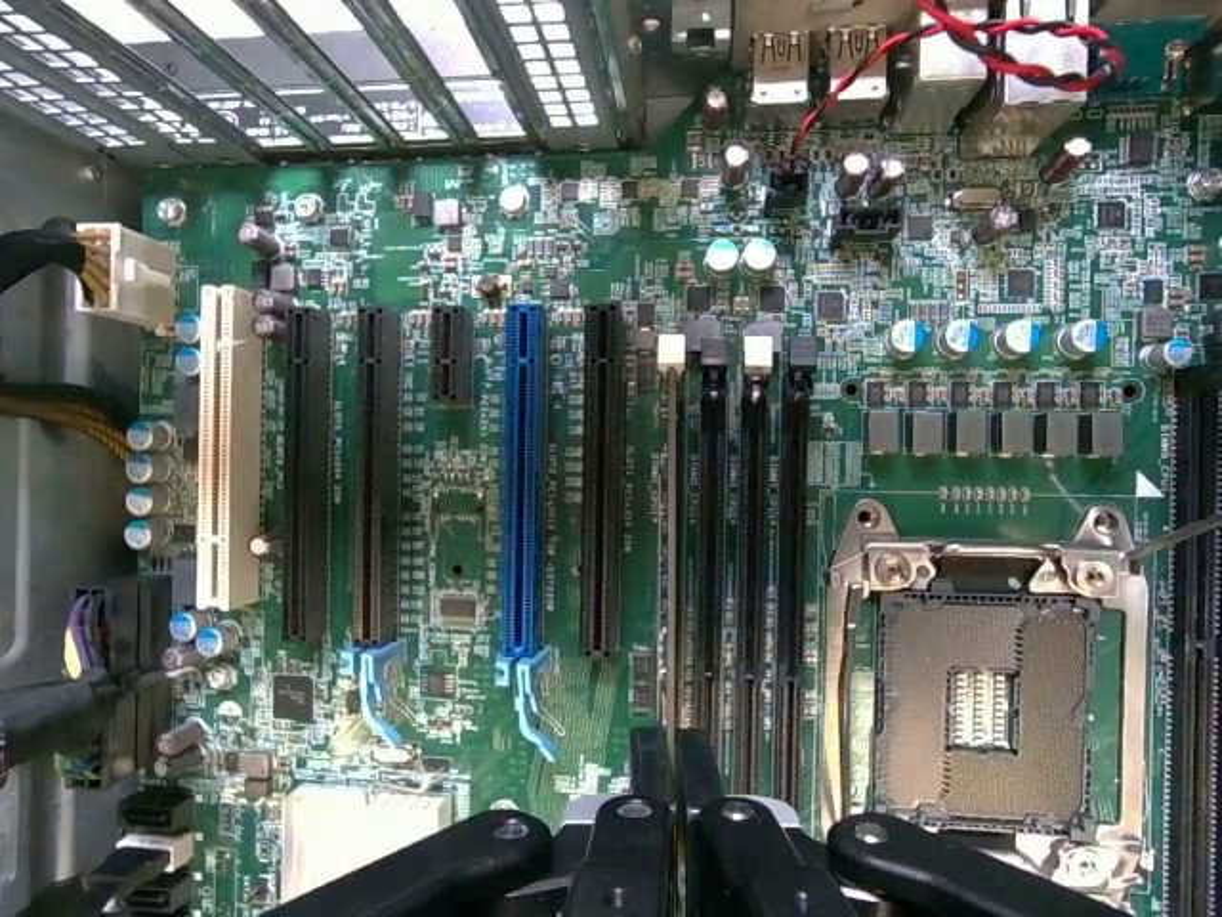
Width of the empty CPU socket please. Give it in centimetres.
Around 4.8 cm
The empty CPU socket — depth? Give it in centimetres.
Around 18.6 cm
